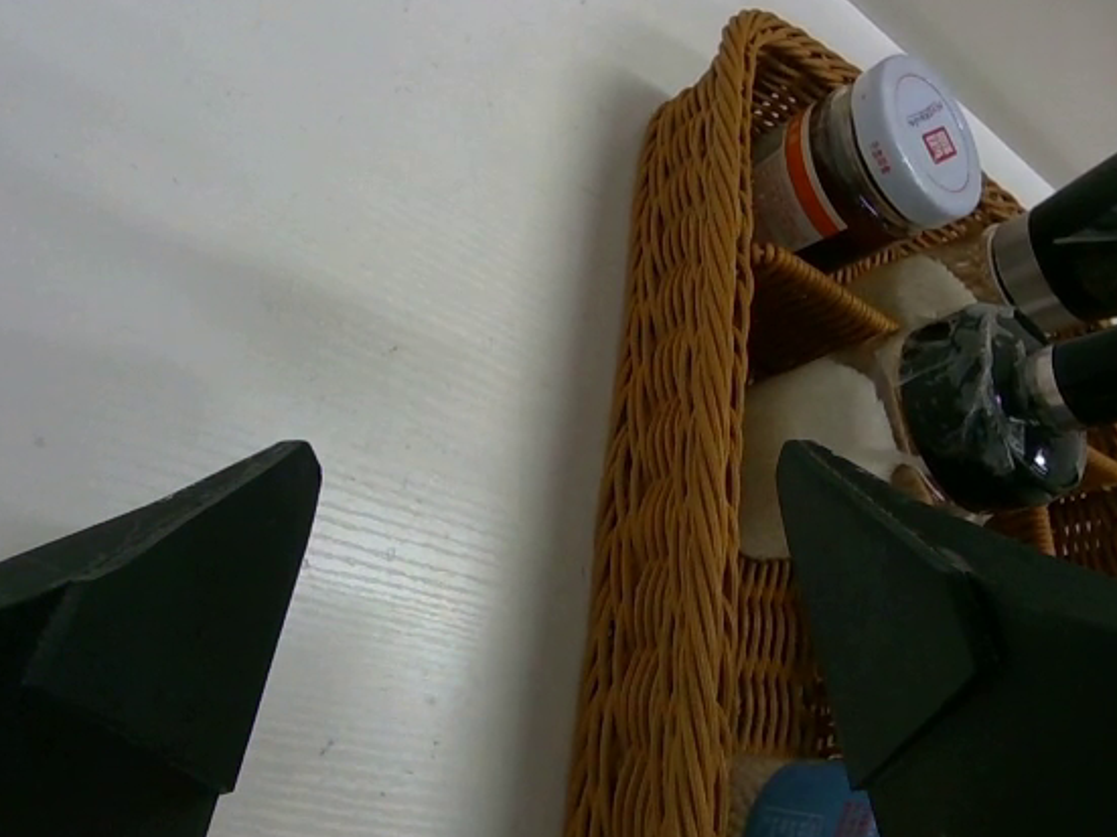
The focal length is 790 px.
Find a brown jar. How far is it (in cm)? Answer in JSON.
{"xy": [874, 167], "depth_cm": 26.1}
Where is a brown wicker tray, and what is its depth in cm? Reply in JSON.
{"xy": [702, 675], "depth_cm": 19.4}
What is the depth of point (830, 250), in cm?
29.3
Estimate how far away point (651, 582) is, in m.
0.231
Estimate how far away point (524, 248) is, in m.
0.286
